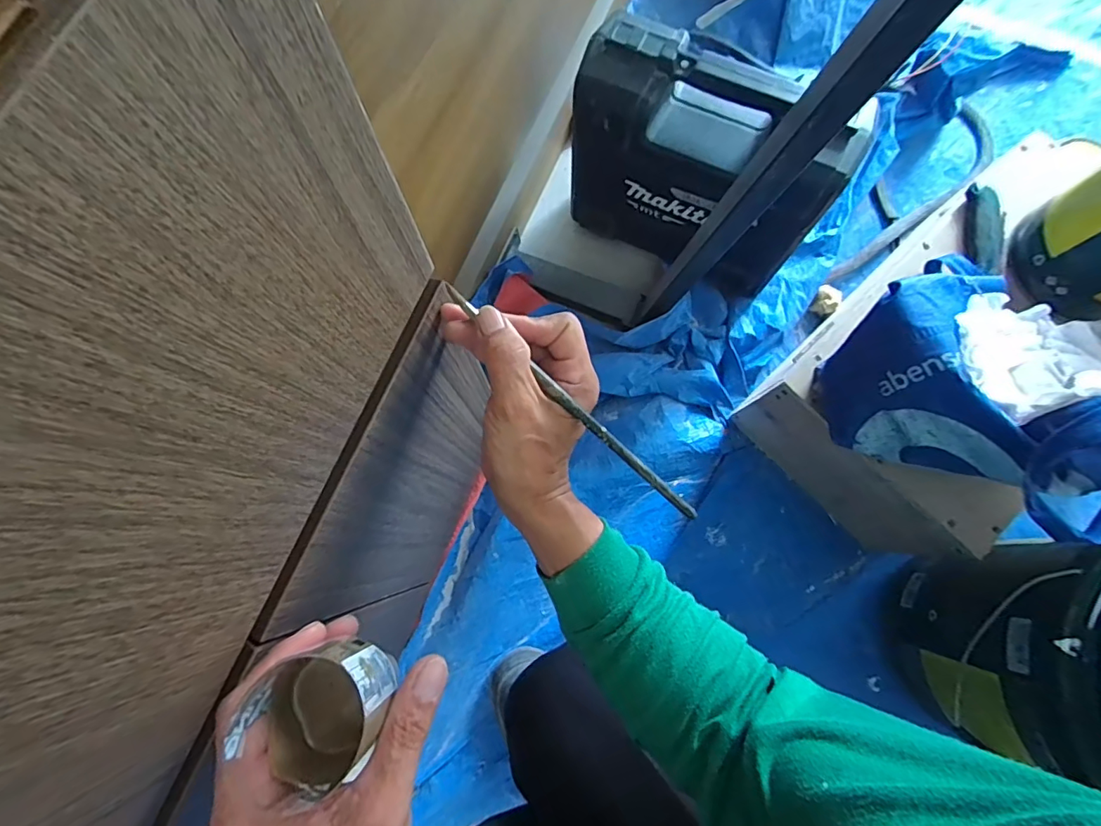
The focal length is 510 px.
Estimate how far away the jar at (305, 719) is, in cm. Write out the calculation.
Edges: (361, 639), (291, 788)
True size parallel to the image plane ≈ 7.8 cm
Size in the image = √((361 − 291)² + (788 − 639)²) = 165 px
Depth = focal length × true size / size in the image = 510 × 7.8 / 165 = 24.1 cm
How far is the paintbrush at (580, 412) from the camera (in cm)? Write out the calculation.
Edges: (448, 292), (692, 519)
True size parallel to the image plane ≈ 20.5 cm
Size in the image = √((692 − 448)² + (519 − 292)²) = 333 px
Depth = focal length × true size / size in the image = 510 × 20.5 / 333 = 31.4 cm
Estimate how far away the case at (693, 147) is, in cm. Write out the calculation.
Edges: (574, 80), (837, 199)
True size parallel to the image plane ≈ 38.9 cm
Size in the image = √((837 − 574)² + (199 − 80)²) = 289 px
Depth = focal length × true size / size in the image = 510 × 38.9 / 289 = 68.6 cm
